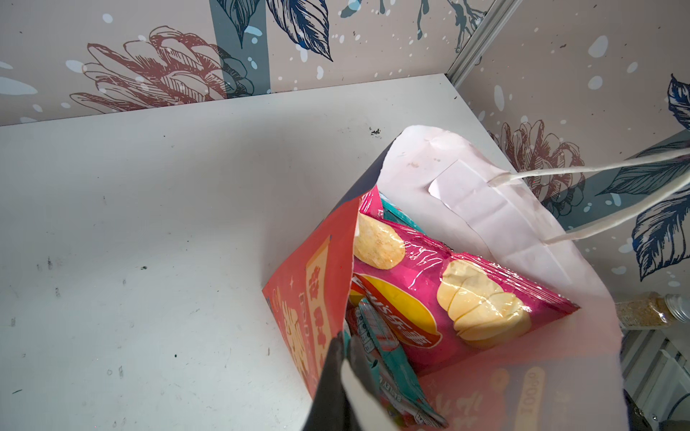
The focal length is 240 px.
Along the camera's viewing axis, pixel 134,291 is 30.6cm out.
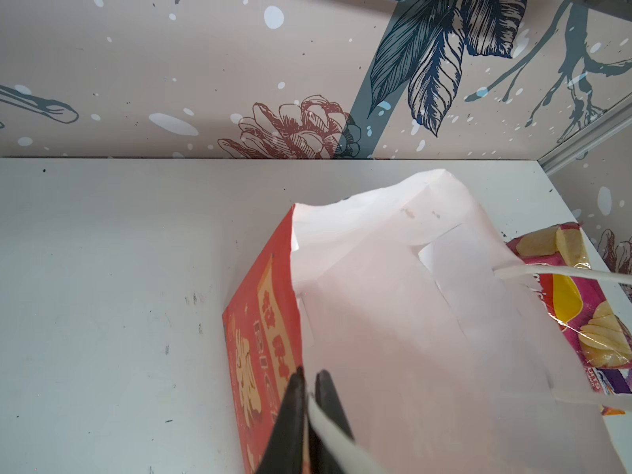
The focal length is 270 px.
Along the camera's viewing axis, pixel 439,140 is 58.7cm out.
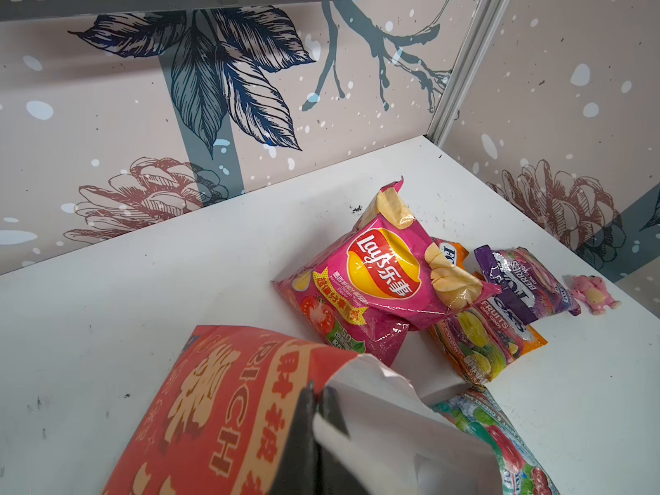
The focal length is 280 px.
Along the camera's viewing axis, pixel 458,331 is 41.9cm out.
